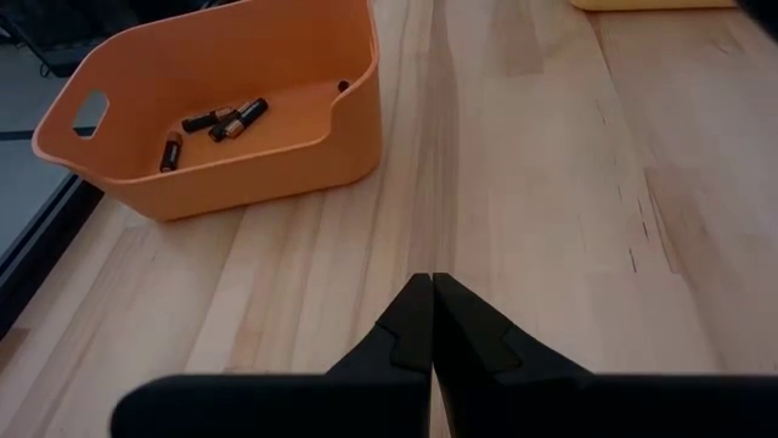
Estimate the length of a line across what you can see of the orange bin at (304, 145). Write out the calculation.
Physical size ≈ 19.7 cm
Edges: (32, 146), (378, 75)
Size in pixels = sqrt((378 - 32)^2 + (146 - 75)^2) = 353 px
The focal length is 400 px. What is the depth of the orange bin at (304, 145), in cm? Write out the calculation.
Distance = focal length * physical size / size in pixels = 400 * 19.7 / 353 = 22.3 cm
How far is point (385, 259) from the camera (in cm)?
22.9
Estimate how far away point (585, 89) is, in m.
0.287
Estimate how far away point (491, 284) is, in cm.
20.9
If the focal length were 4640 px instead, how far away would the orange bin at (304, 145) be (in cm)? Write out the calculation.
Distance = focal length * physical size / size in pixels = 4640 * 19.7 / 353 = 258.9 cm
